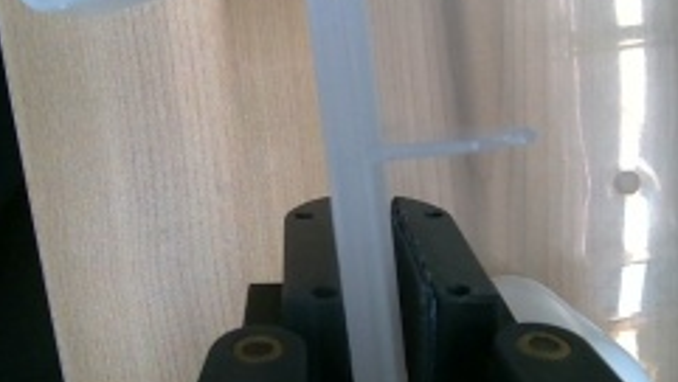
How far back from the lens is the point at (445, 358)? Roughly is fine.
7 centimetres

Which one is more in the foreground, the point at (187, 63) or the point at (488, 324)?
The point at (488, 324)

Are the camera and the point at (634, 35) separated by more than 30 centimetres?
Nope

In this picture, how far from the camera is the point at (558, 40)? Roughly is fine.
16 centimetres

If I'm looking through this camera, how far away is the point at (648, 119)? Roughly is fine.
16 centimetres

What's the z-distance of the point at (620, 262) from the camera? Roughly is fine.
16 centimetres

